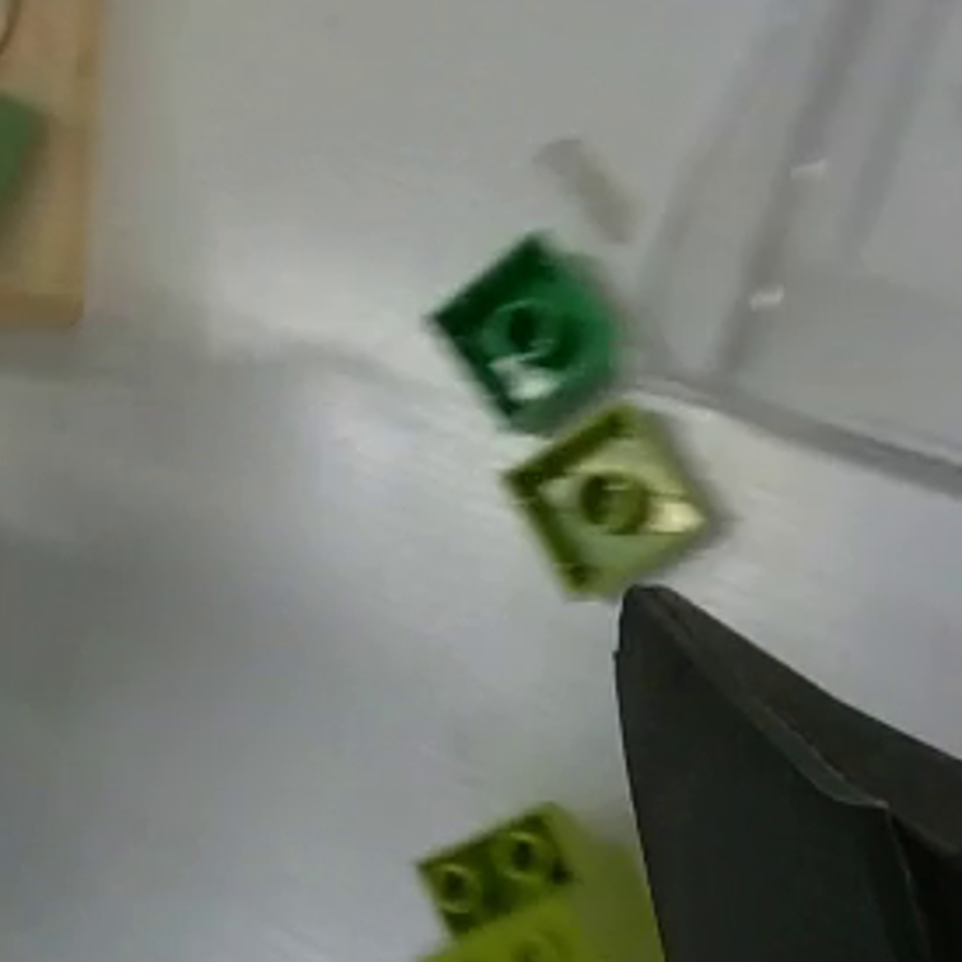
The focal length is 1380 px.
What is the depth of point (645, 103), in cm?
31.0
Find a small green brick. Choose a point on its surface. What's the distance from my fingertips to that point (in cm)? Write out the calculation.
Where the fingertips would meet: pixel (277, 618), depth ≈ 14.9 cm
Small green brick: pixel (606, 501), depth ≈ 28.8 cm
Forward = object depth - fingertip depth = 28.8 - 14.9 = 13.9 cm
Right of the fingertips ≈ 6.3 cm
Down from the fingertips ≈ -0.6 cm
Straight-line distance = √(forward² + right² + down²) = √(13.9² + 6.3² + (-0.6)²) = 15.3 cm
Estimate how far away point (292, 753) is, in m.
0.33
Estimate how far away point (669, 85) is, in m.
0.31
